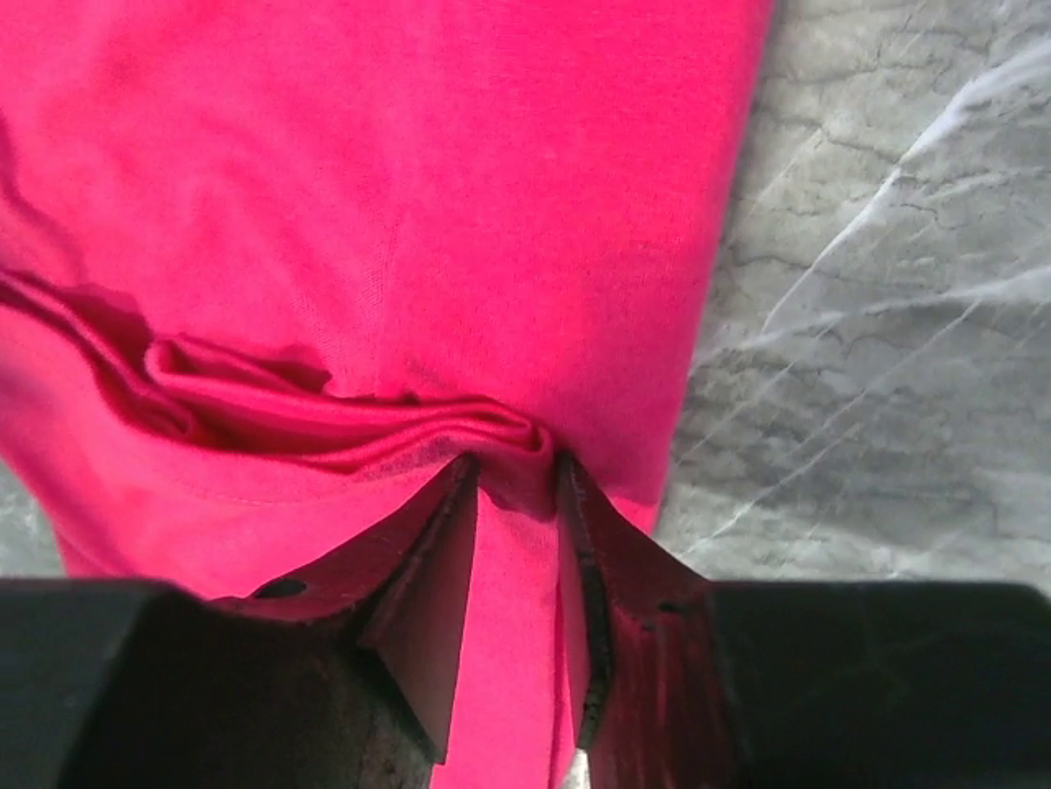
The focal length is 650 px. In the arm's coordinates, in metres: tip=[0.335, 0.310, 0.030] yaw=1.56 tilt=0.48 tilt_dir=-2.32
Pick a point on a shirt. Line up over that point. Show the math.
Shirt: at (413, 198)
Where the gripper would land: (515, 471)
Gap right in the picture ≈ -0.022 m
Gap up in the picture ≈ 0.060 m
Picture right, in the arm's axes = (cos(yaw), sin(yaw)) = (cos(1.56), sin(1.56)) = (0.011, 1.000)
Picture up, in the arm's axes = (-sin(yaw), cos(yaw)) = (-1.000, 0.011)
Move = gap right * picture right + gap up * picture up = -0.022 * (0.011, 1.000) + 0.060 * (-1.000, 0.011) = (-0.060, -0.021) m
New position = tip + move = (0.335, 0.310) + (-0.060, -0.021) = (0.275, 0.289) m
Distance to move = sqrt((-0.060)^2 + (-0.021)^2) = 0.064 m
Lined up before the move (within 0.02 m)? 0.064 >= 0.02, so no
